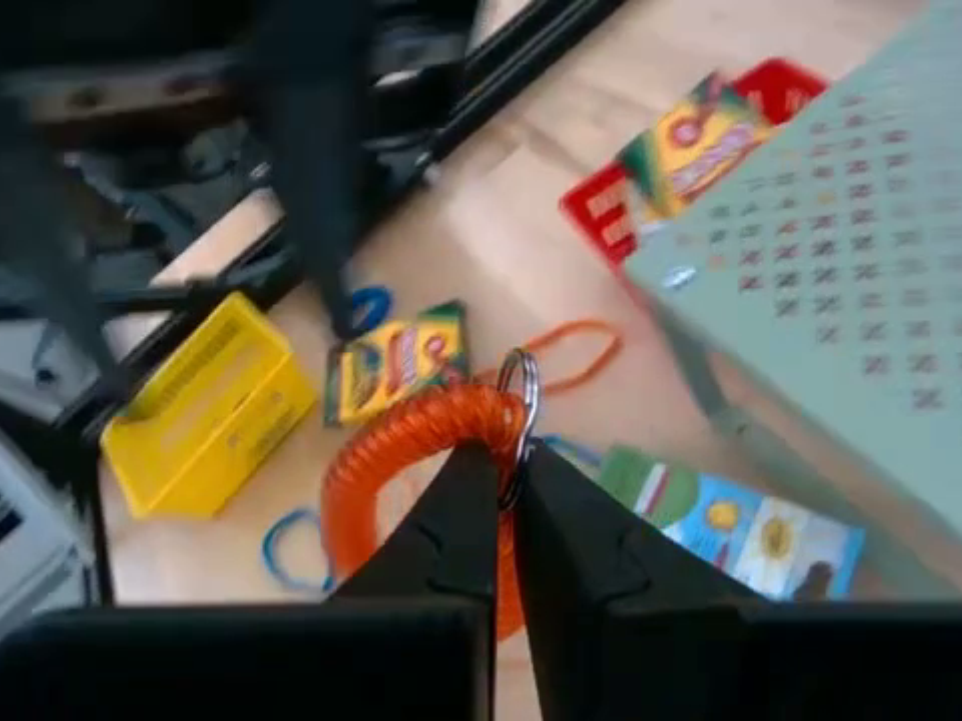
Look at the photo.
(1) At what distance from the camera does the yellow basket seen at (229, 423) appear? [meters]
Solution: 0.446 meters.
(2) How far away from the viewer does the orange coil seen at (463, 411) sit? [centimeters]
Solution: 10.4 centimeters.
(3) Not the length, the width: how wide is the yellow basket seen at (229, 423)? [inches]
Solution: 6.2 inches.
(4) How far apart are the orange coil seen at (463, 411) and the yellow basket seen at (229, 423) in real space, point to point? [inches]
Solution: 14.8 inches.
